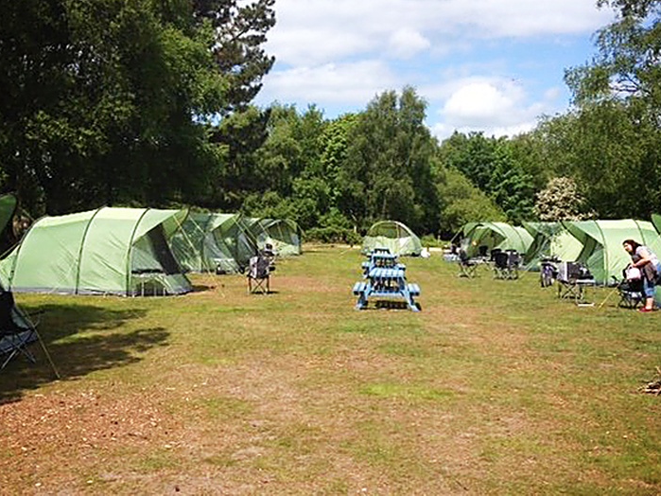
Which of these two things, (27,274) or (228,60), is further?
(228,60)

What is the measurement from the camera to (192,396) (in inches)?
289

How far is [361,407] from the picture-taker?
690 centimetres

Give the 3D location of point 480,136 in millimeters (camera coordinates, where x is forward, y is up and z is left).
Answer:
(70011, 11171, -15113)

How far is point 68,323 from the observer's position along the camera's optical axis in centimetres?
1199

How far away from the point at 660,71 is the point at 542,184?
4076cm

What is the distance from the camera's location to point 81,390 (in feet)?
24.7

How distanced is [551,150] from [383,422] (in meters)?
51.1

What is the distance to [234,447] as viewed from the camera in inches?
225

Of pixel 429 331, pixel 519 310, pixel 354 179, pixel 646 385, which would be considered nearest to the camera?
pixel 646 385

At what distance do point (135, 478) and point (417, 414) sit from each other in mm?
2803

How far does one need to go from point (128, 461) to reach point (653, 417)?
4.83 m

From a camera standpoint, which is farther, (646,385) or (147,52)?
(147,52)

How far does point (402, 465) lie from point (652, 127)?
24318mm

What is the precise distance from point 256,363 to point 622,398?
4331 mm

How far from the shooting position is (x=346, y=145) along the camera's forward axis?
57.4 meters

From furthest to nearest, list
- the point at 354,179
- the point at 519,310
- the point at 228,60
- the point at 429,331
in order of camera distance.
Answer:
the point at 354,179, the point at 228,60, the point at 519,310, the point at 429,331

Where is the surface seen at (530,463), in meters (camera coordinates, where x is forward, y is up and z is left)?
(5.36, -1.66, -1.54)

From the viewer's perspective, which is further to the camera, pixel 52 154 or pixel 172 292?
pixel 52 154

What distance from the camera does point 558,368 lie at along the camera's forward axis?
884cm

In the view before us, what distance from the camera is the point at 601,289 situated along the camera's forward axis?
19.3 meters

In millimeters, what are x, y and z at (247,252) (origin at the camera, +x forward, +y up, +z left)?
(26469, -162, 3169)

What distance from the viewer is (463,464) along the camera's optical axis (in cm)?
534
